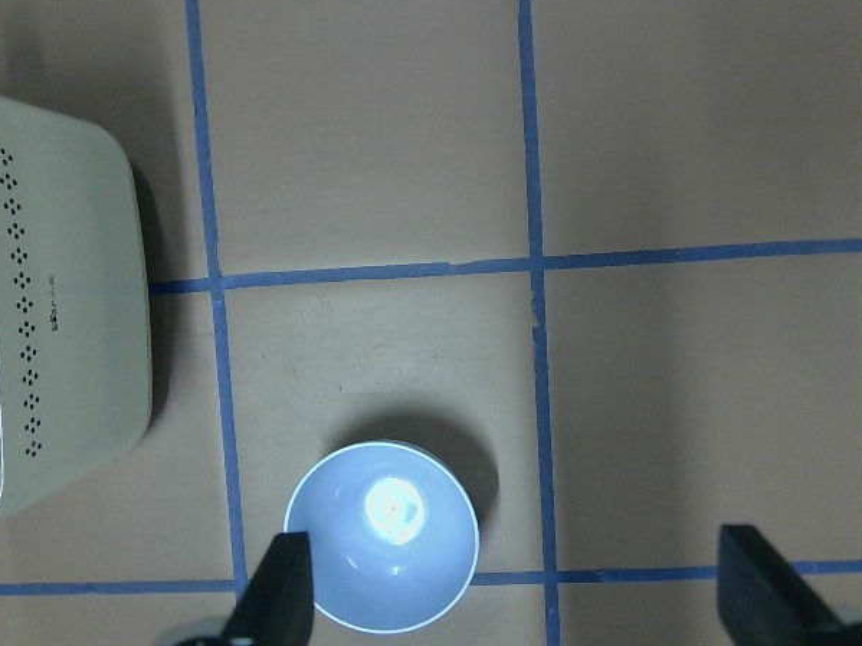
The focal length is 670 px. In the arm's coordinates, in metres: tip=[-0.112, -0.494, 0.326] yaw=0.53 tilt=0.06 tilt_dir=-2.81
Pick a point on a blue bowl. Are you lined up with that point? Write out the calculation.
Blue bowl: at (389, 520)
Spot straight below the gripper: (500, 339)
Error right in the picture ≈ -0.085 m
Error up in the picture ≈ -0.138 m
Picture right, in the arm's axes = (cos(yaw), sin(yaw)) = (cos(0.53), sin(0.53)) = (0.863, 0.506)
Picture up, in the arm's axes = (-sin(yaw), cos(yaw)) = (-0.506, 0.863)
Move = error right × picture right + error up × picture up = -0.085 × (0.863, 0.506) + (-0.138) × (-0.506, 0.863) = (-0.004, -0.162) m
Goal = tip + move = (-0.112, -0.494) + (-0.004, -0.162) = (-0.116, -0.656) m
Length of the move = √((-0.004)² + (-0.162)²) = 0.162 m
Lined up (within 0.02 m)? 0.162 ≥ 0.02, so no
